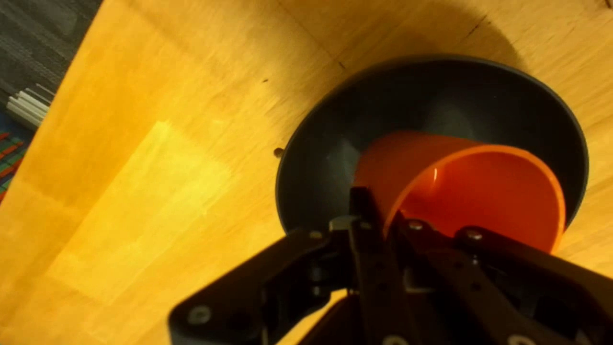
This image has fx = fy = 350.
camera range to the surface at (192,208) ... 31.9 cm
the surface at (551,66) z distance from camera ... 22.1 cm
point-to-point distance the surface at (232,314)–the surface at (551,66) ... 24.1 cm
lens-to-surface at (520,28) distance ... 21.1 cm
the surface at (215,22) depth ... 22.6 cm
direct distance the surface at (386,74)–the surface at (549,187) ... 8.9 cm
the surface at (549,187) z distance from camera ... 15.4 cm
